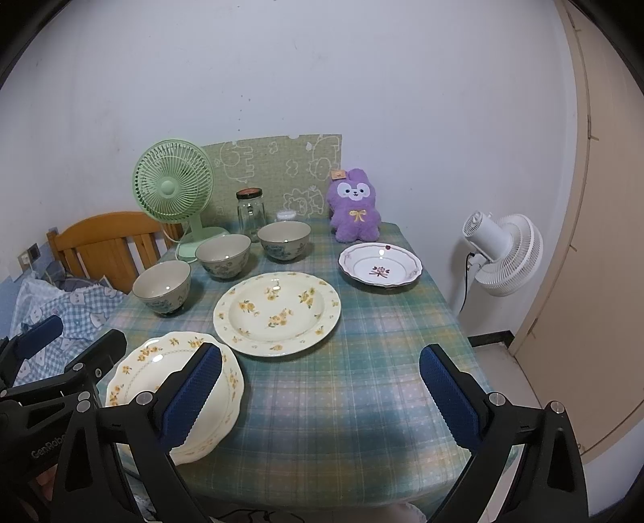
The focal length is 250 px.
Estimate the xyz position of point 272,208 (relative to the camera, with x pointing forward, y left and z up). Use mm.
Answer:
(761, 152, 211)

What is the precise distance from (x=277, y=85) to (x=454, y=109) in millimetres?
544

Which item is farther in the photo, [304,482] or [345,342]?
[345,342]

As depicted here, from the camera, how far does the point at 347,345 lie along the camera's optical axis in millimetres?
361

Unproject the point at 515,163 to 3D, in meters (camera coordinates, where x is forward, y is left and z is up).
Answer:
(0.640, -0.726, 0.415)

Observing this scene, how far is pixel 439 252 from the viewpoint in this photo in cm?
84.9

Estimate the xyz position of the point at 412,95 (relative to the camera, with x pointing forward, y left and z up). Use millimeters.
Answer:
(557, -274, 532)

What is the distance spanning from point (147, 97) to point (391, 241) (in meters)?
0.92

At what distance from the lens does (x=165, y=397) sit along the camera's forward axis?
0.07 meters

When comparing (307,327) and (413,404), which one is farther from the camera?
(307,327)

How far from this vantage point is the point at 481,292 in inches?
38.16

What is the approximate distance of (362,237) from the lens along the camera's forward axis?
64.8 cm

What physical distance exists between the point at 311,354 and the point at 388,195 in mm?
582

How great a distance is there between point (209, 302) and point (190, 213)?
0.820 feet

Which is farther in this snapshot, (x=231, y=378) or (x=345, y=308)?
(x=345, y=308)

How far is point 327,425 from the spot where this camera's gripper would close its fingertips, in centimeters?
18.8

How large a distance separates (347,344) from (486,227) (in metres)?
0.56

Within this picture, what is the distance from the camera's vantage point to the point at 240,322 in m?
0.38

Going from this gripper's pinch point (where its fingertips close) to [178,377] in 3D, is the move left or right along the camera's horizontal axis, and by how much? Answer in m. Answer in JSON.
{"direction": "left", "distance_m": 0.055}

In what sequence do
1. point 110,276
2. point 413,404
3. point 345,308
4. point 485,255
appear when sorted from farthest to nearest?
point 110,276 → point 485,255 → point 345,308 → point 413,404

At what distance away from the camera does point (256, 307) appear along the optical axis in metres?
0.43

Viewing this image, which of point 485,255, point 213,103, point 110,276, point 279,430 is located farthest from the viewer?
point 110,276

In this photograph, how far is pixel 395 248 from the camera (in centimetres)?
56.0

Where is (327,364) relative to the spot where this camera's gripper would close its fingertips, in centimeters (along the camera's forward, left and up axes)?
(20.3, -0.8, -8.8)

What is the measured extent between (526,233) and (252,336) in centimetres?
77.5

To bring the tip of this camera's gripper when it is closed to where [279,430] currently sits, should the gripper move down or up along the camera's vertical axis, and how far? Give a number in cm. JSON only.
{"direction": "down", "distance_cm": 14.6}

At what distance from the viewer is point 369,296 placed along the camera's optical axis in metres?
0.46
